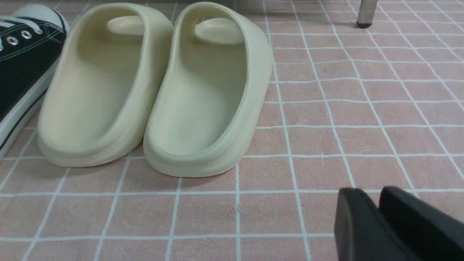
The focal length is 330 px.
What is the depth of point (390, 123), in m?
0.336
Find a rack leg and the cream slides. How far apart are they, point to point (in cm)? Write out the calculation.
Rack leg: at (364, 14), depth: about 48.4 cm
Cream slides: at (202, 101), depth: about 33.4 cm
Offset in the image plane: about 26.3 cm
Depth offset = 48.4 - 33.4 = 15.0 cm
Distance = sqrt(offset in the image plane^2 + depth offset^2) = sqrt(26.3^2 + 15.0^2) = 30.3 cm
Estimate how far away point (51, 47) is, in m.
0.385
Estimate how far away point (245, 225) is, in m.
0.253
